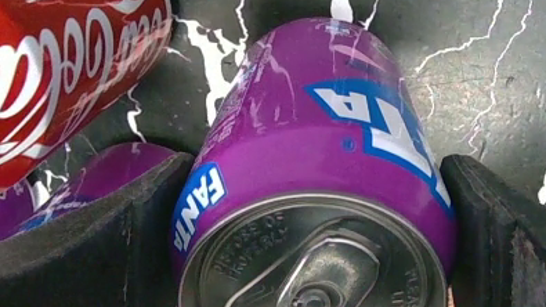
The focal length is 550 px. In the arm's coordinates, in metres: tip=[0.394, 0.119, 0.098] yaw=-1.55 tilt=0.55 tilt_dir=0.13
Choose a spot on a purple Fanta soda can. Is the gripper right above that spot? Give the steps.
Purple Fanta soda can: pixel (313, 237)
Where the gripper would land: (322, 164)
Error right in the picture ≈ 0.002 m
Error up in the picture ≈ 0.007 m, ignoring height (the point only appears below the landing spot because of the viewpoint)
Picture right, in the arm's axes = (cos(yaw), sin(yaw)) = (cos(-1.55), sin(-1.55)) = (0.021, -1.000)
Picture up, in the arm's axes = (-sin(yaw), cos(yaw)) = (1.000, 0.021)
Move = error right × picture right + error up × picture up = 0.002 × (0.021, -1.000) + 0.007 × (1.000, 0.021) = (0.007, -0.002) m
Target = tip + move = (0.394, 0.119) + (0.007, -0.002) = (0.401, 0.117) m
Distance to move = √(0.007² + (-0.002)²) = 0.007 m
Lined up (within 0.02 m)? 0.007 < 0.02, so yes
